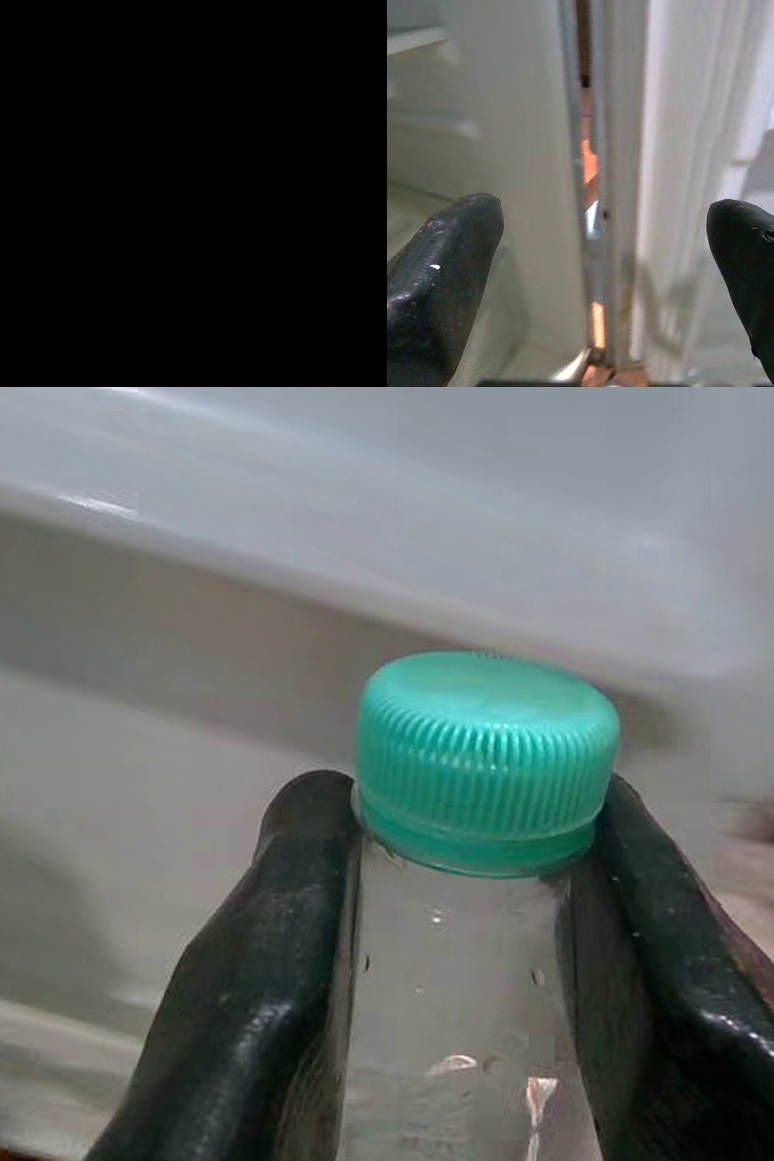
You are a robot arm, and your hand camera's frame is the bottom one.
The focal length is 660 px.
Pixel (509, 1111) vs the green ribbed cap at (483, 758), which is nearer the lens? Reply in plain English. Pretty sure it's the green ribbed cap at (483, 758).
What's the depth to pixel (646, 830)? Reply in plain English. Maybe 77 millimeters.
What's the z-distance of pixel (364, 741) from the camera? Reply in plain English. Estimated at 77 millimeters.
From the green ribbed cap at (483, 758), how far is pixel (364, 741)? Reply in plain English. Roughly 16 millimeters in a straight line.
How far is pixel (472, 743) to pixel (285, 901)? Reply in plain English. Estimated: 24 millimeters.
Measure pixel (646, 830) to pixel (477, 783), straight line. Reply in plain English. Just about 24 millimeters.
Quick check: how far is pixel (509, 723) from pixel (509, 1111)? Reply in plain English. roughly 68 millimeters
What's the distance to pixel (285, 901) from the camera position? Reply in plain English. I'd estimate 64 millimeters.
